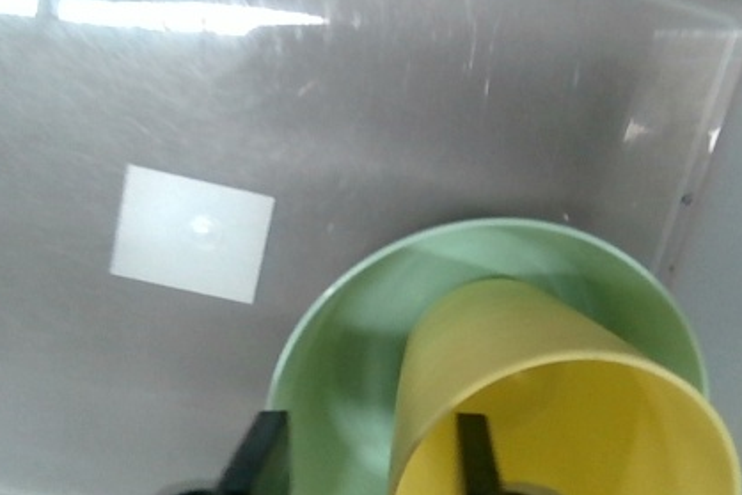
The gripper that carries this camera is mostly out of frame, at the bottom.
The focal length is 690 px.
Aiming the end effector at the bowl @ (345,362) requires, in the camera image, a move up.
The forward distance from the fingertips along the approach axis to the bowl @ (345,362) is five centimetres.
